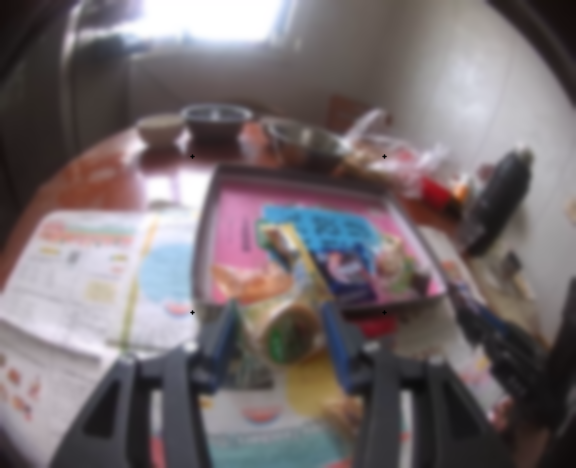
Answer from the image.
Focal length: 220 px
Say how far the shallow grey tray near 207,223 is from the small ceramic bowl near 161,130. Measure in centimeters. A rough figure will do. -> 27 centimeters
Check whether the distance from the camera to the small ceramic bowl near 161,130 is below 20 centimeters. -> no
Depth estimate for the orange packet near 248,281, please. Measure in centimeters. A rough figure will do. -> 16 centimeters
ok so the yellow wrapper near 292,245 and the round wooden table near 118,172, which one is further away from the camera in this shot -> the round wooden table
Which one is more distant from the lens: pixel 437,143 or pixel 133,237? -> pixel 437,143
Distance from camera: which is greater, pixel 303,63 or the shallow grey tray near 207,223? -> pixel 303,63
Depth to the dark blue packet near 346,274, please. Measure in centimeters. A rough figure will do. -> 21 centimeters
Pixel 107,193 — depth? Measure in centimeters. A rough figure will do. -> 26 centimeters
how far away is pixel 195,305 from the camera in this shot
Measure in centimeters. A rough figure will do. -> 15 centimeters
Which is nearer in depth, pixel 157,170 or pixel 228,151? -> pixel 157,170
